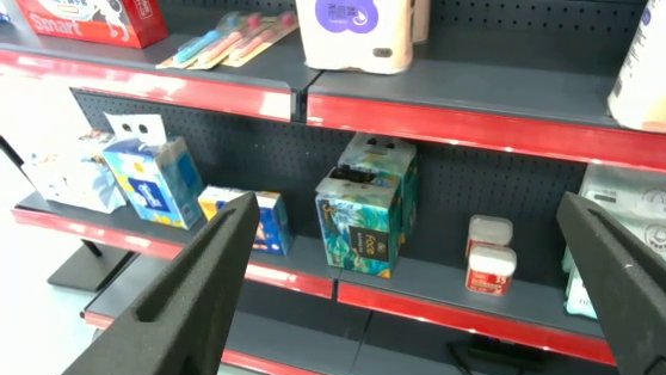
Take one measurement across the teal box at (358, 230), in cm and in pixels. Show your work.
Actual span ≈ 19.3 cm
Edges: (358, 171), (358, 270)
Apparent span = 270 − 171 = 99 px
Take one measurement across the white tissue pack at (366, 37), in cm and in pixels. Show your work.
Actual span ≈ 14.9 cm
Edges: (302, 37), (412, 37)
Apparent span = 412 − 302 = 110 px
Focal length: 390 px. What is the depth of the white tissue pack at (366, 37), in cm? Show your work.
Distance from the camera = focal length × actual span / apparent span = 390 × 14.9 / 110 = 52.8 cm
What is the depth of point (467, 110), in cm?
46.1
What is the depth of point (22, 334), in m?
1.166
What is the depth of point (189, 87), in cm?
54.4
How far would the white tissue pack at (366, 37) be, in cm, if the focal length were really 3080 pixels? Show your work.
Distance from the camera = focal length × actual span / apparent span = 3080 × 14.9 / 110 = 417.2 cm
